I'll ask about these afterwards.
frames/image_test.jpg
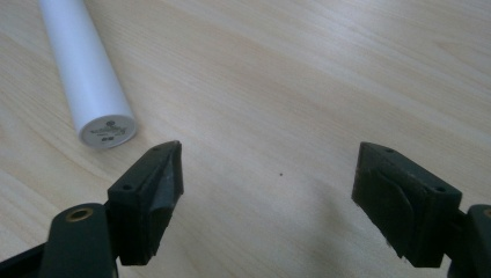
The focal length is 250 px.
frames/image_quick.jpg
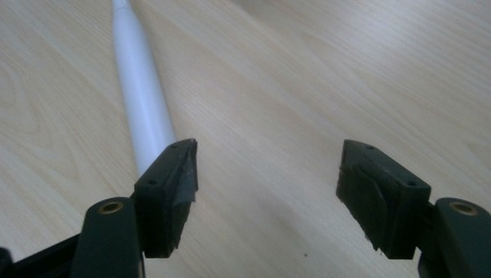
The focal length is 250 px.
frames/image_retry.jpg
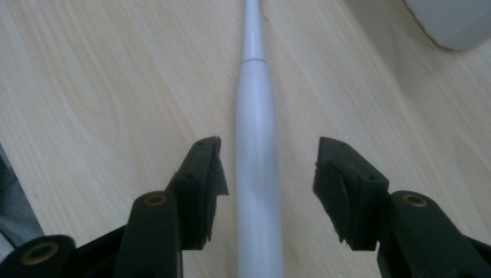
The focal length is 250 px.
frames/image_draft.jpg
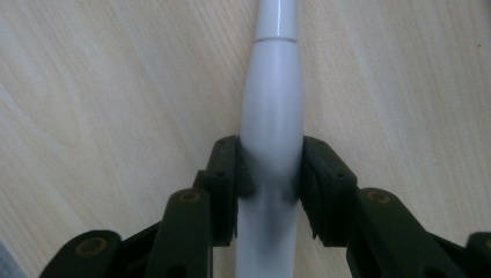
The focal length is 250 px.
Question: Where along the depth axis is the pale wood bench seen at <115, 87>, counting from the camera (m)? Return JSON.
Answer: {"estimate_m": 0.111}

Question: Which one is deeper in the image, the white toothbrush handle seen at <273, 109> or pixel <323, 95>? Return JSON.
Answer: {"estimate": "pixel <323, 95>"}

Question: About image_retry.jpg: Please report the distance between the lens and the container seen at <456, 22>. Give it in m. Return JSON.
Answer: {"estimate_m": 0.145}

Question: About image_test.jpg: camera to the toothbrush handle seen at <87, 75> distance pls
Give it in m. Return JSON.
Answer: {"estimate_m": 0.123}

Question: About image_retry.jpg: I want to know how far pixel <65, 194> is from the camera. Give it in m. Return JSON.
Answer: {"estimate_m": 0.158}

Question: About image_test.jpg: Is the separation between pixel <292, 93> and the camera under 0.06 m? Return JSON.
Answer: {"estimate": false}

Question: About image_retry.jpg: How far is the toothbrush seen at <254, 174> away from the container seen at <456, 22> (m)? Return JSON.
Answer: {"estimate_m": 0.146}

